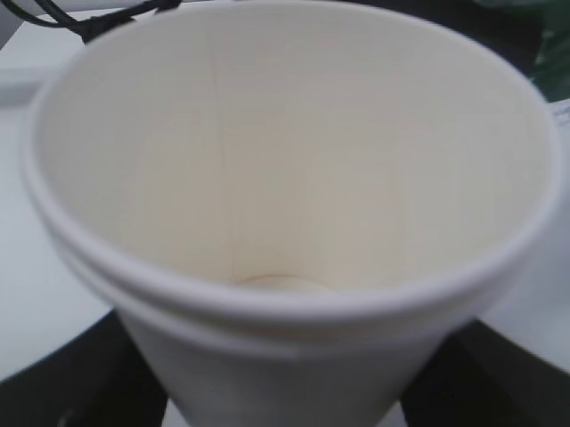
What's the additional depth of point (12, 78) compared with point (15, 190), in cm? Reply in plain English.
Answer:
Depth difference is 13.4cm.
What's the as-the-crow-flies distance from point (25, 31) to point (15, 190), in cm? Reply in plain English.
Answer:
They're about 32.1cm apart.
If I'm looking through this camera, how far away is point (374, 273), in cm? Reply in plain English.
Answer:
Roughly 12.6cm.
How far is point (544, 259) from where the picture was taken, in cm? Reply in plain English.
Answer:
Around 20.7cm.
Tell me by how much point (25, 31) is farther from the camera than point (127, 381). In cm, please. Reply in plain English.
Answer:
Roughly 42.2cm.
I'd like the distance from the camera to point (20, 334). In cm, please. Reply in plain English.
Answer:
Somewhere near 18.2cm.
